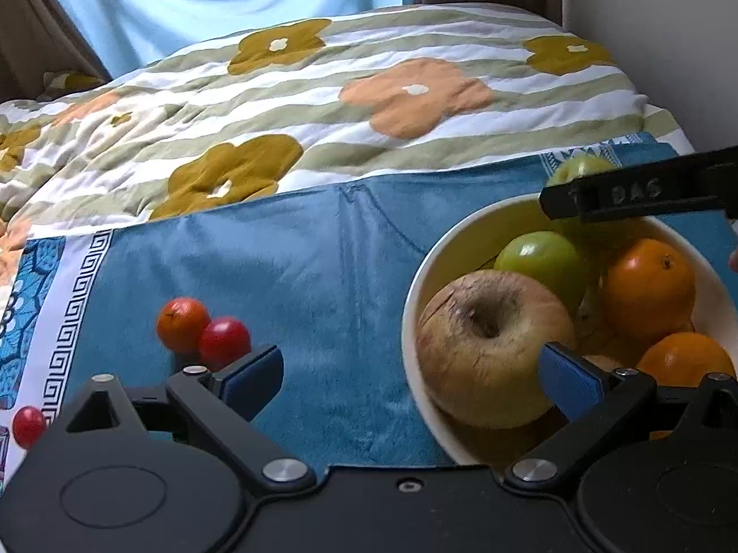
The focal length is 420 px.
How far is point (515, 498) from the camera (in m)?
0.06
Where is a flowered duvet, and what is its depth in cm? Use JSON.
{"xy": [361, 97], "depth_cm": 76.3}
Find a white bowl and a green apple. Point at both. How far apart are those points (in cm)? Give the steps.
White bowl: pixel (729, 307), depth ≈ 19.9 cm
Green apple: pixel (542, 259), depth ≈ 20.7 cm
Offset in the image plane ≈ 12.8 cm
Depth offset = 20.7 - 19.9 = 0.8 cm
Total distance = √(offset in the image plane² + depth offset²) = √(12.8² + 0.8²) = 12.8 cm
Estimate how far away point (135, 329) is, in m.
0.25
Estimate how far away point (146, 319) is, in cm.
25.9
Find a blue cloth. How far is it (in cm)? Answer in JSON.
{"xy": [315, 267], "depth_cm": 28.0}
